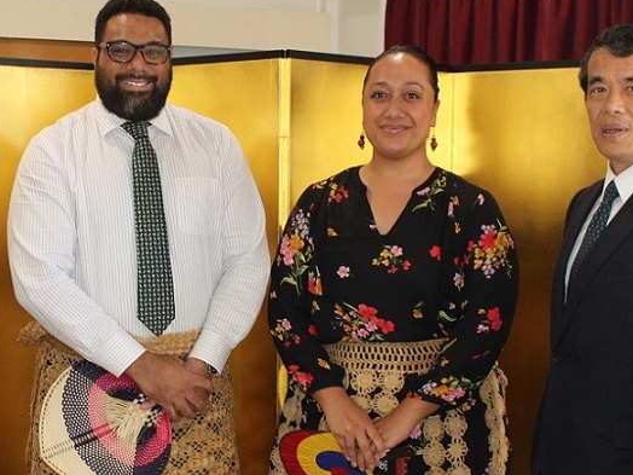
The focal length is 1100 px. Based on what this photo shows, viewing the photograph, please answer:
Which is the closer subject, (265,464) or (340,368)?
(340,368)

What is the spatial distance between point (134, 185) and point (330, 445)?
0.74 meters

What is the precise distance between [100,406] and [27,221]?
0.44 m

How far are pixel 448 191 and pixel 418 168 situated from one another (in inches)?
3.7

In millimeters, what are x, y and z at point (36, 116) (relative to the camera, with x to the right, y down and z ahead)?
(-810, -350, 3169)

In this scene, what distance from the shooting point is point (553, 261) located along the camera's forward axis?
319cm

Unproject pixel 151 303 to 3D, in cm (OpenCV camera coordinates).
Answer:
(-37, 15, 246)

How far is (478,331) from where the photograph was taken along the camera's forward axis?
93.2 inches

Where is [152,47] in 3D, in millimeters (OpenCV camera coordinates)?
(-377, -437, 2529)

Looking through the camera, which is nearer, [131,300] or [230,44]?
[131,300]

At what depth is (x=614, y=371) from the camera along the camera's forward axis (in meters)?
1.94

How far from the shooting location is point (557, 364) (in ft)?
6.82

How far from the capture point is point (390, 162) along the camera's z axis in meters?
2.53

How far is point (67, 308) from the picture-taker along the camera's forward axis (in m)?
2.36

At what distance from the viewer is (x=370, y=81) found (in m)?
2.55

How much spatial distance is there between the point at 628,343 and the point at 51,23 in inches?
119

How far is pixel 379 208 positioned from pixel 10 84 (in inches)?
49.6

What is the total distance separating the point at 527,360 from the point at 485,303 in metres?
0.95

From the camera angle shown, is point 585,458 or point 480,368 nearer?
point 585,458

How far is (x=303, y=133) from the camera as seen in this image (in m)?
3.15

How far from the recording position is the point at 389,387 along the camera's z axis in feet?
7.95

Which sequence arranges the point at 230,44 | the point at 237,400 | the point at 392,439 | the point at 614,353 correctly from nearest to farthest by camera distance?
the point at 614,353 < the point at 392,439 < the point at 237,400 < the point at 230,44

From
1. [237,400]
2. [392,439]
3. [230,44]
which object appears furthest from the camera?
[230,44]
